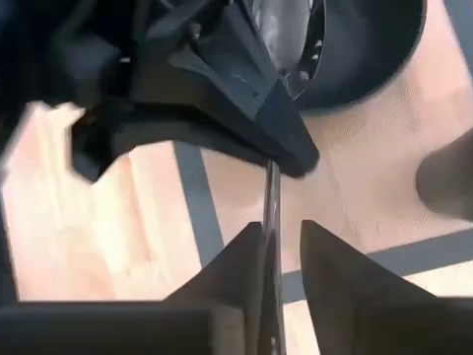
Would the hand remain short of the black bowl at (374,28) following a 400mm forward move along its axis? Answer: no
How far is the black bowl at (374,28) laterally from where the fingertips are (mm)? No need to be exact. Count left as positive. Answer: -91
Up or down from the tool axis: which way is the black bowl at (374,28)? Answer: up
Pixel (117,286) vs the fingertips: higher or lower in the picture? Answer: lower
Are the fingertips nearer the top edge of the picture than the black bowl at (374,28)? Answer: no
